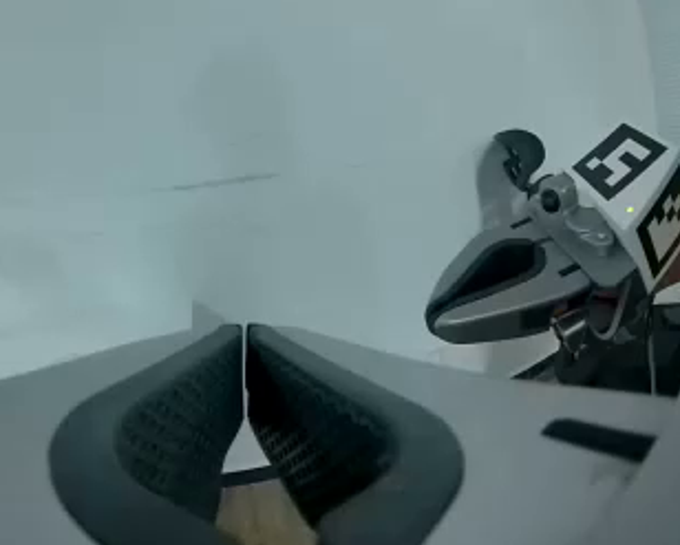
Would you say the spot at pixel column 217, row 246 lies more than 110 centimeters from where the camera is?
Nope.

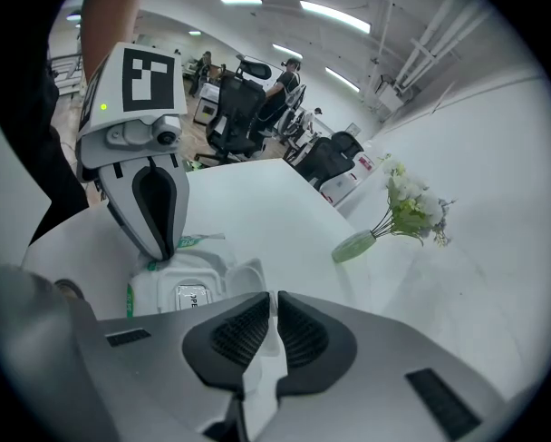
Would you say the spot at pixel column 278, row 183 lies more than 110 centimeters from where the camera is?
Nope.

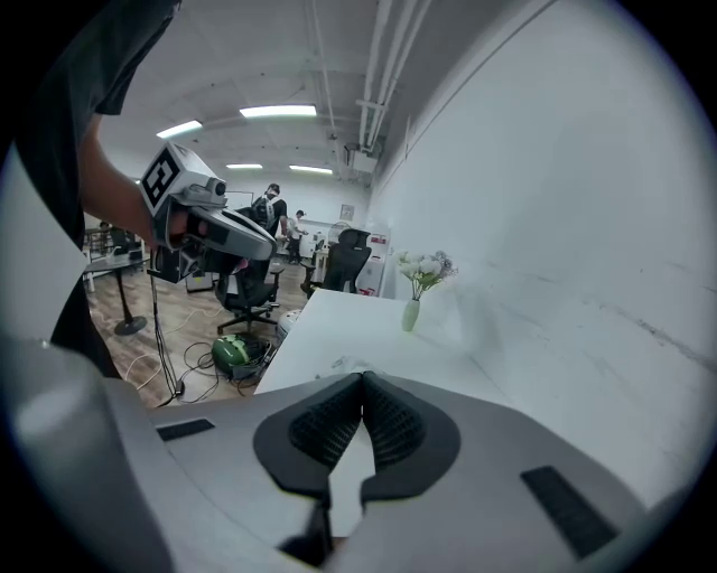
Would you say the spot at pixel column 283, row 288 lies more than 170 centimeters from where the camera is?
Yep.

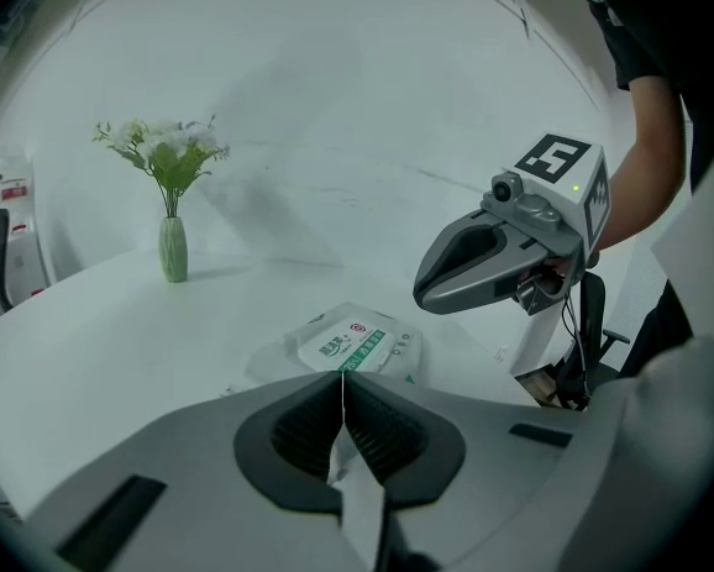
Would you say the spot at pixel column 428, row 332 lies more than 80 centimeters from where the camera is?
Nope.

